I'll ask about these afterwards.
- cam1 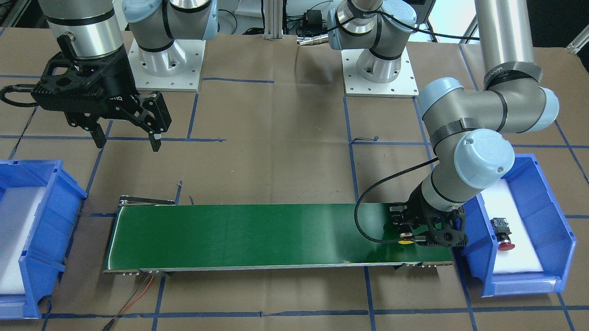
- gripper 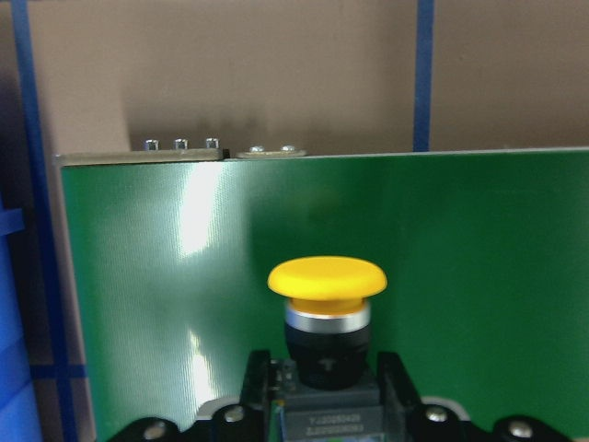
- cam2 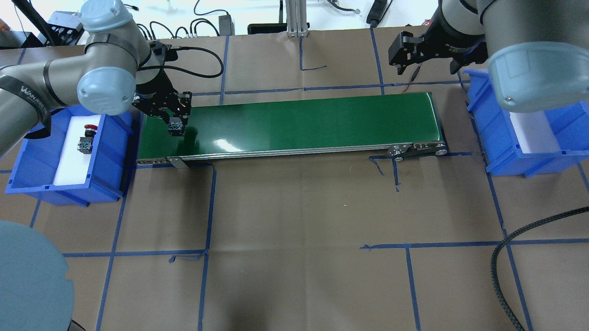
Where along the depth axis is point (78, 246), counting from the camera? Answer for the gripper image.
From where the picture was taken, point (78, 246) is about 204 millimeters away.
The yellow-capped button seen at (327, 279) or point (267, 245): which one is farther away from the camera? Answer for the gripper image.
Comparing point (267, 245) and the yellow-capped button seen at (327, 279), the more distant object is point (267, 245).
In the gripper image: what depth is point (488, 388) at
The estimated depth of point (488, 388) from the camera is 218 millimeters.
